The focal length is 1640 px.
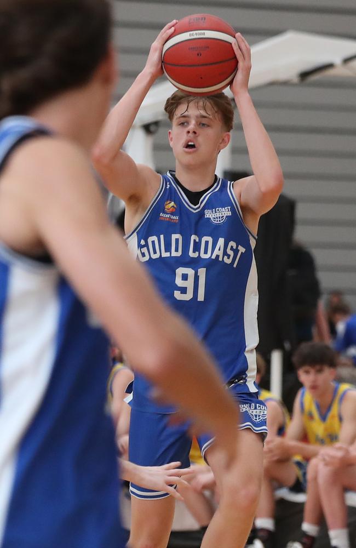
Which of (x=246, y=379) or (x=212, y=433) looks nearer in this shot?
(x=212, y=433)

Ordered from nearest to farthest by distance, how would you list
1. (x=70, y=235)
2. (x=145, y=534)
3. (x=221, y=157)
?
(x=70, y=235) → (x=145, y=534) → (x=221, y=157)

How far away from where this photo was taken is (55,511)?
3.10 metres

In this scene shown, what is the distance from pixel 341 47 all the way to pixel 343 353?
581 cm

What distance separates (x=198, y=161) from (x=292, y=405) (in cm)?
891

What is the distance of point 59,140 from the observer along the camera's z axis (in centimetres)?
291

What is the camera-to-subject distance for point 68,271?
2704 millimetres

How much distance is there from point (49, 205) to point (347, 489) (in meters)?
9.15

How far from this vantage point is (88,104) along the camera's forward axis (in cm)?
307

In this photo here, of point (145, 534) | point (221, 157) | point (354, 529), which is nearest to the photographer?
point (145, 534)

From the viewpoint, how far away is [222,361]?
7605 millimetres

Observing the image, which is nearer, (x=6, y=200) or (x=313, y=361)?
(x=6, y=200)

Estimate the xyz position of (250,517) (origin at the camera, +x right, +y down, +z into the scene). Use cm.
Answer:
(31, 106, 715)

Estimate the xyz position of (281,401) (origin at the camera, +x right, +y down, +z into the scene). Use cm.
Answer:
(89, 111, 1416)

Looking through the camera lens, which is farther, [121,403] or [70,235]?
[121,403]

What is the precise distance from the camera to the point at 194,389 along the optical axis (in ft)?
9.33

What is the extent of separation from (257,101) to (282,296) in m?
10.1

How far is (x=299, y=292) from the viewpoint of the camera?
17447 millimetres

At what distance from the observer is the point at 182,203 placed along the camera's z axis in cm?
804

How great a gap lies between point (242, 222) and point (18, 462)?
16.2ft

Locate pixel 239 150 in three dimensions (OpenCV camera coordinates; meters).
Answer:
(0.92, -1.86, 24.63)

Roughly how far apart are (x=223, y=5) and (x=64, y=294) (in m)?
21.9

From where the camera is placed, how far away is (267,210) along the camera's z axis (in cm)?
791
